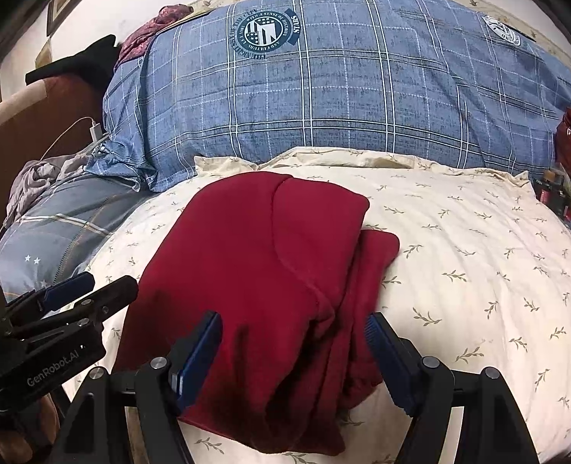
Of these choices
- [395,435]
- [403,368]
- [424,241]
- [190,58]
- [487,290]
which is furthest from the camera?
[190,58]

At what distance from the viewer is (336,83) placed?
1.309ft

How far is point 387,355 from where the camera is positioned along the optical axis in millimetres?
78

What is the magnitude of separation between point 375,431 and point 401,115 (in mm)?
488

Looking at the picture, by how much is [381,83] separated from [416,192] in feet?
0.800

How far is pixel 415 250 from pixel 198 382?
22.9 cm

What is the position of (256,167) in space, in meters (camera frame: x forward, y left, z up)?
(0.491, 0.061, 0.137)

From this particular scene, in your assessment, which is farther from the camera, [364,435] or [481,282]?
[481,282]

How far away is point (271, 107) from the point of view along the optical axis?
436mm

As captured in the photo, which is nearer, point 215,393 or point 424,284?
point 215,393

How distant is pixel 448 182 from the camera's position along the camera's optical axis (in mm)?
338

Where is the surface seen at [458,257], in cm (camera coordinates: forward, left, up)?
(20.2, -18.2, -2.4)

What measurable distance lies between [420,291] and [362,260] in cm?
6.4

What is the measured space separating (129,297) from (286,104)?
433 mm

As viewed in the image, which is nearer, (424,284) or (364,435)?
(364,435)

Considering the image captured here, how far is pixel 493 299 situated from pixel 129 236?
492mm

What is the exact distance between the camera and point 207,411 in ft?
0.329

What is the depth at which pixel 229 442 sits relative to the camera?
0.111 meters

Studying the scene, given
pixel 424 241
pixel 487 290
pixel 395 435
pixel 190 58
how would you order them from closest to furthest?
1. pixel 395 435
2. pixel 487 290
3. pixel 424 241
4. pixel 190 58

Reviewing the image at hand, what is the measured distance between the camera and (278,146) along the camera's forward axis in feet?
1.505

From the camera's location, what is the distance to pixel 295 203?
20.8cm

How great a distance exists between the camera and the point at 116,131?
51.5 centimetres

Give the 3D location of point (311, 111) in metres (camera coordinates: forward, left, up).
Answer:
(0.424, -0.049, 0.237)
